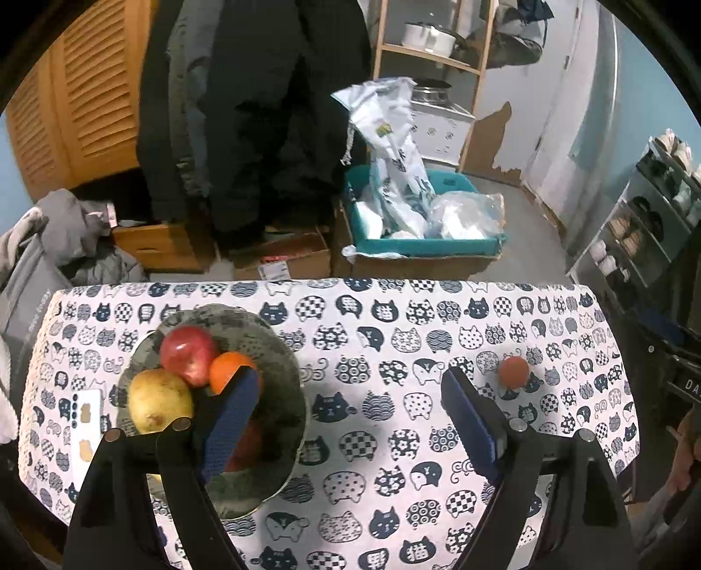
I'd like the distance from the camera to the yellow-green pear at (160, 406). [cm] 17.3 cm
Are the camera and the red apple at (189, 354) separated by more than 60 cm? no
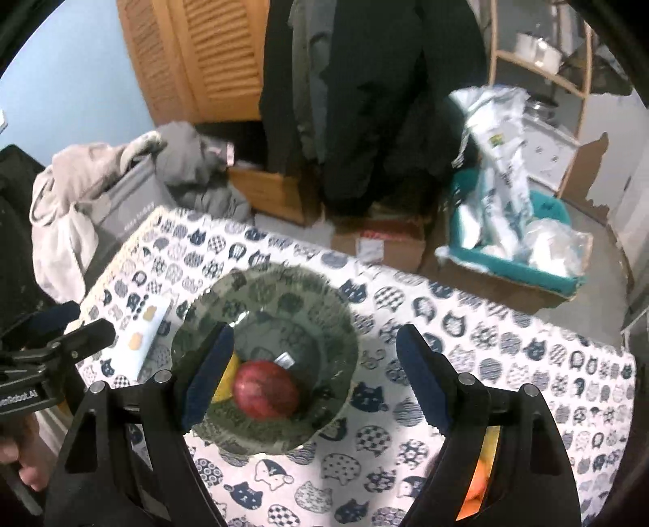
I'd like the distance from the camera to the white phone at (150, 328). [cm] 33.9 cm
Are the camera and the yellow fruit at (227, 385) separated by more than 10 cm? yes
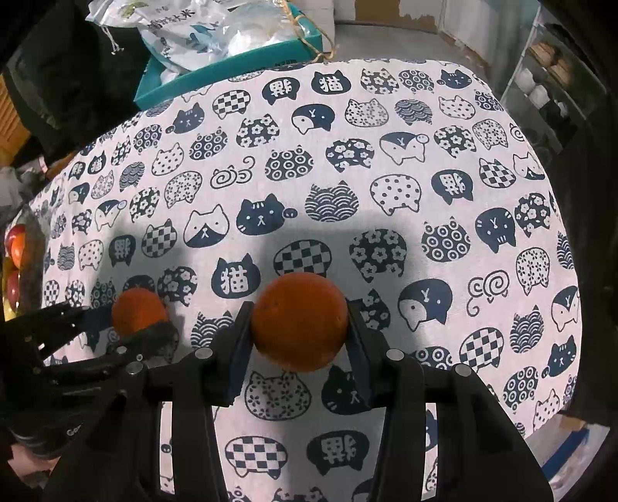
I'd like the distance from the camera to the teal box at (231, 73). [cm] 30.6 cm
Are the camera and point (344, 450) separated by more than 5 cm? yes
